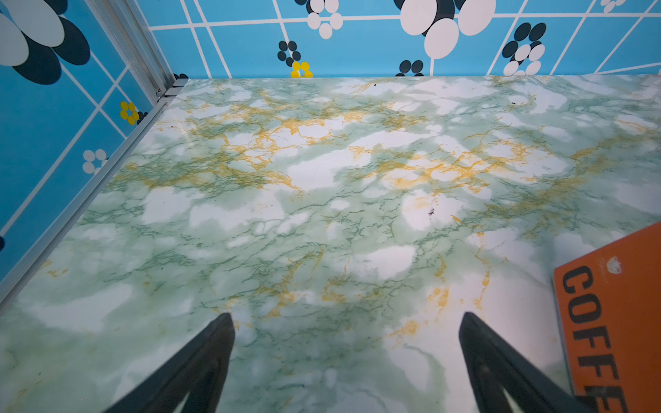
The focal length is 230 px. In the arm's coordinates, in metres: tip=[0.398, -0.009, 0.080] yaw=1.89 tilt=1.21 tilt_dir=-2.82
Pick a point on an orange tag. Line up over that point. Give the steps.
Orange tag: at (615, 314)
Going straight down, the gripper lands at: (342, 357)
Offset right in the image ≈ 0.150 m
Offset up in the image ≈ 0.011 m
Image right, in the arm's axes = (cos(yaw), sin(yaw)) = (cos(1.89), sin(1.89)) = (-0.314, 0.949)
Image up, in the arm's axes = (-sin(yaw), cos(yaw)) = (-0.949, -0.314)
Move = offset right × image right + offset up × image up = 0.150 × (-0.314, 0.949) + 0.011 × (-0.949, -0.314) = (-0.058, 0.139) m
New position = tip + move = (0.398, -0.009) + (-0.058, 0.139) = (0.340, 0.130) m
Length of the move = √((-0.058)² + 0.139²) = 0.151 m
Lined up before the move (within 0.02 m)? 0.151 ≥ 0.02, so no
